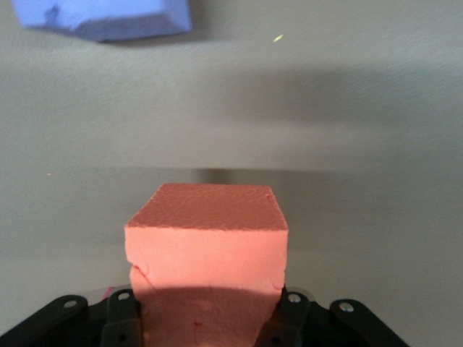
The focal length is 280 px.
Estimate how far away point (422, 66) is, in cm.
16.6
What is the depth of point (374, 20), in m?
0.159
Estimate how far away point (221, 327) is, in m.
0.110
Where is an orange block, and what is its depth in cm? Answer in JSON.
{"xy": [206, 241], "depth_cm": 9.7}
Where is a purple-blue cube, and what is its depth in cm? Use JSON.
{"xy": [108, 19], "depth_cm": 11.8}
